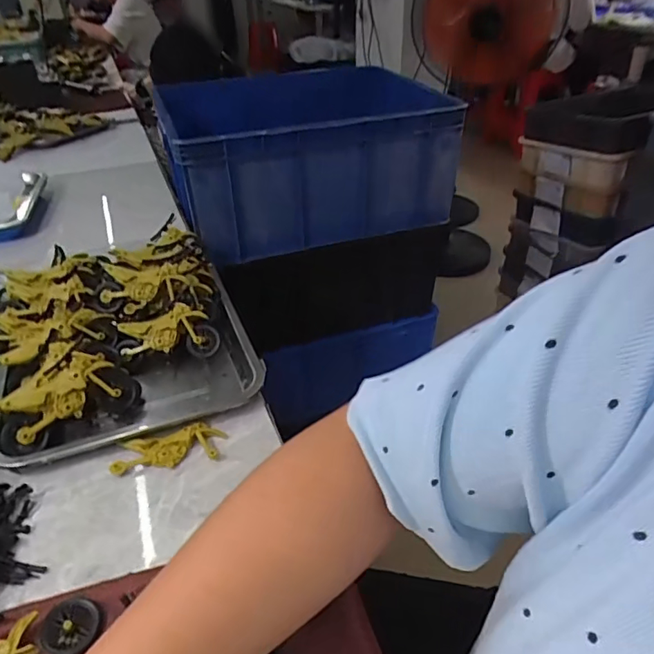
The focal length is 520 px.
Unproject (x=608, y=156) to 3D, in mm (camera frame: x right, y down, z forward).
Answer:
(776, -470, 1426)

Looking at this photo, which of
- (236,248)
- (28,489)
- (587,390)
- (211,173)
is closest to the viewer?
(587,390)

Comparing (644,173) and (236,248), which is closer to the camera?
(236,248)

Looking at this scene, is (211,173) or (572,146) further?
(572,146)

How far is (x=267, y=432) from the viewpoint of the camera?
498 mm

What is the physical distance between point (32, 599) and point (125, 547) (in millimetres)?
67

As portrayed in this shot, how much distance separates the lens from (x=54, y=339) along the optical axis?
542mm

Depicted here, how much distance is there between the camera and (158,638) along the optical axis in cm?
21.7

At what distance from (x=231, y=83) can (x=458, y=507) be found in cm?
109.1

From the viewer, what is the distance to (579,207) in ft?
5.111

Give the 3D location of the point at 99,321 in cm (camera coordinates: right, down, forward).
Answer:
(-26.0, -0.6, 59.0)

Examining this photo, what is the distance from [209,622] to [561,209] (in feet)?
5.543

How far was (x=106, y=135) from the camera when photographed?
139.8 cm

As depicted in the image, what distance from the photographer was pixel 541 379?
222mm

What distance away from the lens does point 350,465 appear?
28.2 centimetres

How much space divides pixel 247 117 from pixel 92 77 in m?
1.109

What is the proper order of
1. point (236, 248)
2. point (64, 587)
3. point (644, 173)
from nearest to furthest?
point (64, 587), point (236, 248), point (644, 173)

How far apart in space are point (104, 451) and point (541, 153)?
5.050 ft

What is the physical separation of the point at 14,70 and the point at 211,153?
1.284 metres

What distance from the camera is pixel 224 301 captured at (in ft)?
2.105

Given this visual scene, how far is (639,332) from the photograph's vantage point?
7.72 inches

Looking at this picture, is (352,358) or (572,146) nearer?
(352,358)

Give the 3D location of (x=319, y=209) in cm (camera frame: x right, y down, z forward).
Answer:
(-1.5, -22.9, 100.4)
